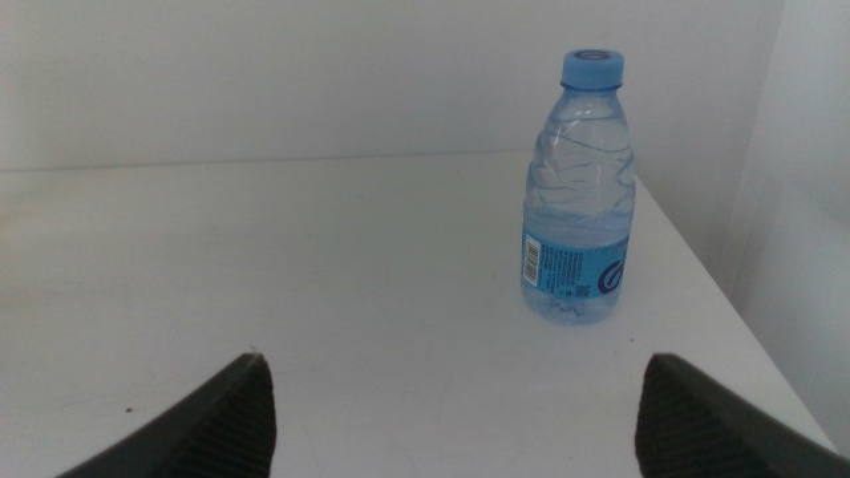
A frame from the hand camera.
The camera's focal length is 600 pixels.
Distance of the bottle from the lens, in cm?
34.1 cm
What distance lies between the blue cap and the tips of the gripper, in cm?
24.0 cm
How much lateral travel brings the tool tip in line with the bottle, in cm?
8.2 cm to the right
